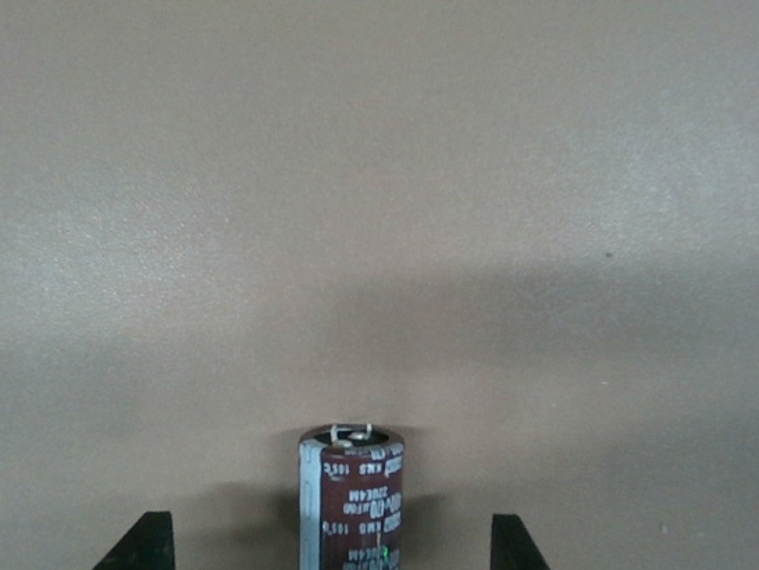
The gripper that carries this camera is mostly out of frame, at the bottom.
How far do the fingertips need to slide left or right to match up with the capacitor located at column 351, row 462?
right: 0.6 cm

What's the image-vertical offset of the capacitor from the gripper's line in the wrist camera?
up: 3.2 cm

